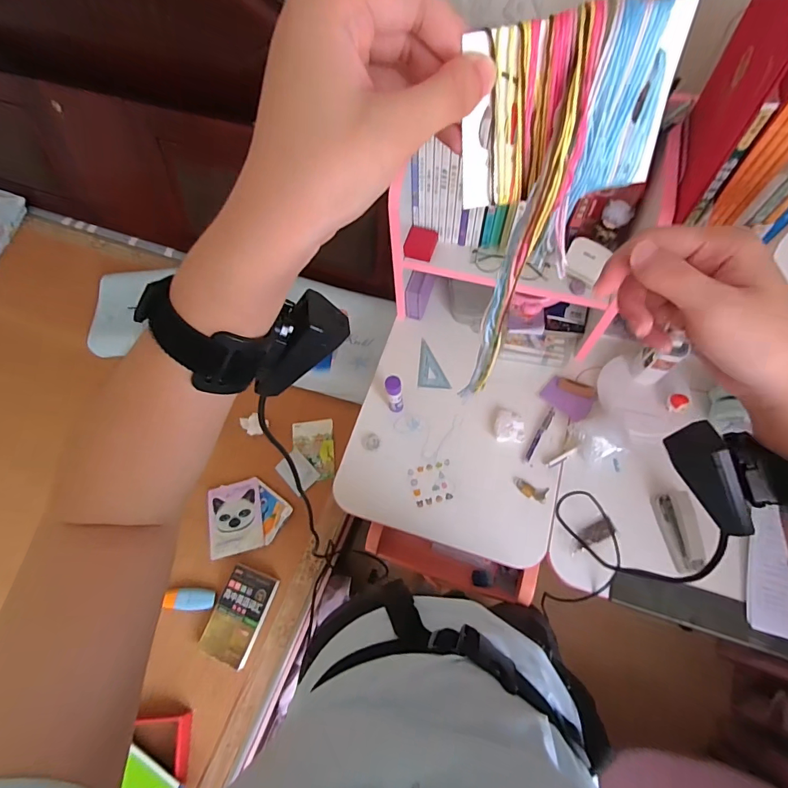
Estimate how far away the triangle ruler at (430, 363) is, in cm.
89.1
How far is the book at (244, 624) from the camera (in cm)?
86.3
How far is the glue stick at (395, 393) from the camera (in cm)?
80.8
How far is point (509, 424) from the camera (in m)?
0.812
